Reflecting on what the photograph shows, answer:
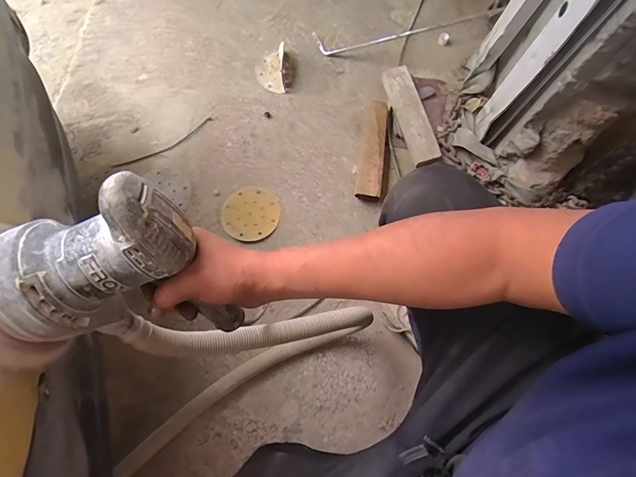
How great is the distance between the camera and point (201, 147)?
0.977 metres

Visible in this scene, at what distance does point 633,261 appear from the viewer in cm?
23.4

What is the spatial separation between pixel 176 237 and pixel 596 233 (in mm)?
332

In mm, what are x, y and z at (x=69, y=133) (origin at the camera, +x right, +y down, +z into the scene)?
(-669, -282, 986)

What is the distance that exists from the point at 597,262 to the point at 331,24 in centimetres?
108.1

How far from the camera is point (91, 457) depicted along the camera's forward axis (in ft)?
1.391

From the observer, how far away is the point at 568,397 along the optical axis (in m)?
0.268

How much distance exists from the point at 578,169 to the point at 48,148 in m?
1.023

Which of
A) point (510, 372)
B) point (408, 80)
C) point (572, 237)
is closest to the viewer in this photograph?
point (572, 237)

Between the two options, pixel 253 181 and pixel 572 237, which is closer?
pixel 572 237

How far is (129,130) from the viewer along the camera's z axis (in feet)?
3.195

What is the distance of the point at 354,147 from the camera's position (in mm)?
959

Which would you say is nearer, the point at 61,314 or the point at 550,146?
the point at 61,314

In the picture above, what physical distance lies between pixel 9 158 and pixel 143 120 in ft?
2.129

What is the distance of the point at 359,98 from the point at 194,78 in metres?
0.466

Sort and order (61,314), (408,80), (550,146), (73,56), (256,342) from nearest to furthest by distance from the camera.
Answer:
1. (61,314)
2. (256,342)
3. (550,146)
4. (408,80)
5. (73,56)

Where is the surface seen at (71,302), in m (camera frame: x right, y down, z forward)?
(-0.220, 0.057, 0.327)

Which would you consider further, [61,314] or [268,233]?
[268,233]

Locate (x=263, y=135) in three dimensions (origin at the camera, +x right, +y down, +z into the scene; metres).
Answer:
(-0.146, -0.277, 0.982)

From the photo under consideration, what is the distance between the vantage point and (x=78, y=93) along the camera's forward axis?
102.9cm

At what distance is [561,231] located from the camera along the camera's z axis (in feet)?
0.926

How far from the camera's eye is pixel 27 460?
331 millimetres

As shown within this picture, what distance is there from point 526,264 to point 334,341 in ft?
1.926
